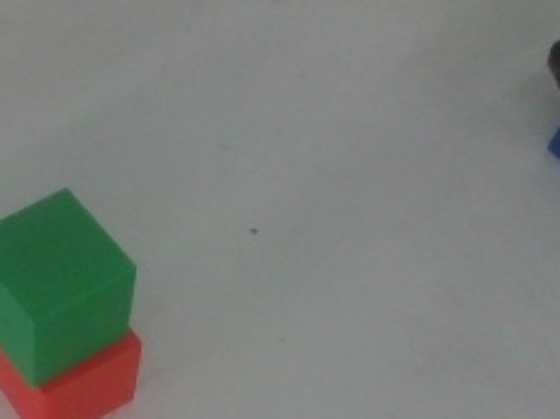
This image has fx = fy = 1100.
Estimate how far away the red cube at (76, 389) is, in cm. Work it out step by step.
Real size: about 6.0 cm
Edge pixels: (6, 392), (135, 388)
Size in pixels = sqrt((135 - 6)^2 + (392 - 388)^2) = 129 px
Depth = focal length * real size / size in pixels = 1100 * 6.0 / 129 = 51.2 cm
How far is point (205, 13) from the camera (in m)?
0.727
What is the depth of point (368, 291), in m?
0.581
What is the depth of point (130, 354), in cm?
48.8
